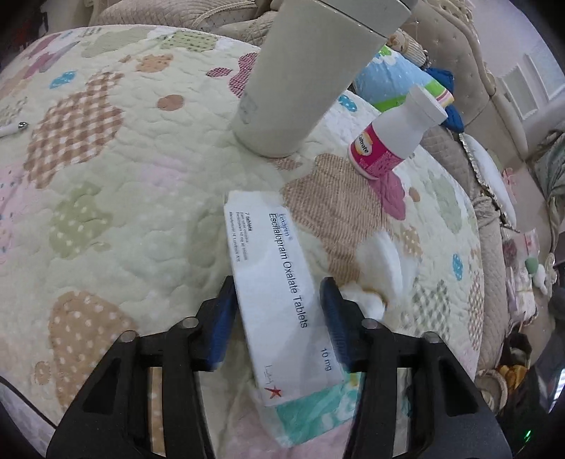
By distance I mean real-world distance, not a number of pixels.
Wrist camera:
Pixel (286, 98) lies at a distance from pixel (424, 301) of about 9.1 in.
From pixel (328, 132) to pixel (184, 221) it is 6.8 in.
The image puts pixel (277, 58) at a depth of 3.7 in.
